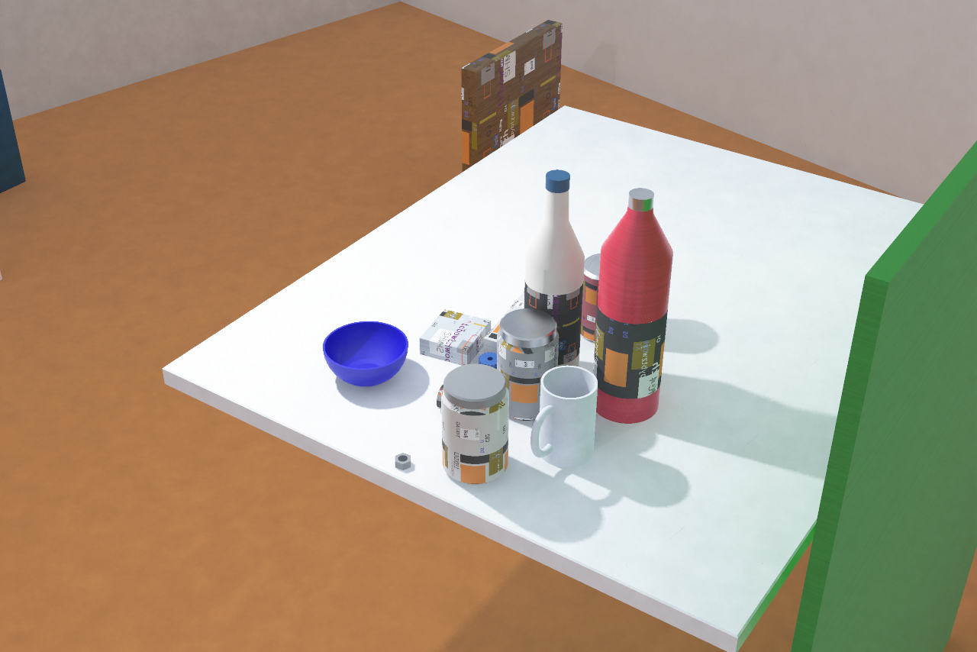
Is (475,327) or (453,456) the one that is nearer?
(453,456)

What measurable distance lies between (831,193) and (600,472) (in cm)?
85.8

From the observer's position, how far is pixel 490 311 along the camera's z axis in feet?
6.095

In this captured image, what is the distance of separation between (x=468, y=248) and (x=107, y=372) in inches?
63.49

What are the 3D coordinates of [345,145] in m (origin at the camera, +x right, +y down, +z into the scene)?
(-0.496, -0.626, 4.399)

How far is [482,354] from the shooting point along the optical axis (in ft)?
5.689

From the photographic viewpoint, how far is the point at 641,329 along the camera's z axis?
155.7 centimetres

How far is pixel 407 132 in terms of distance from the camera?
14.722 feet

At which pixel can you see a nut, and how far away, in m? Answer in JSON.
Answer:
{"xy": [402, 461], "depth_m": 1.574}

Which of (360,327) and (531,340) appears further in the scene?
(360,327)

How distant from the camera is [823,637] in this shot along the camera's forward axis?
51.40 inches

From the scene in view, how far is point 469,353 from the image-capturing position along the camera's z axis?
1.738 metres

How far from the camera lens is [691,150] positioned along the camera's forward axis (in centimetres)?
230.3

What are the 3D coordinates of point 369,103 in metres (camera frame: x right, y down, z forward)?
(-0.442, -0.823, 4.693)

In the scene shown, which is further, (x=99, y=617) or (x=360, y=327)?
(x=99, y=617)

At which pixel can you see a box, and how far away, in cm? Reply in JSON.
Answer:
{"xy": [454, 337], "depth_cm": 175.0}

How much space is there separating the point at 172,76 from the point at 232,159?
2.608ft

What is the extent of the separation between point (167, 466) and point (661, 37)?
8.264 feet

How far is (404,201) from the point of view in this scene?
4.064m
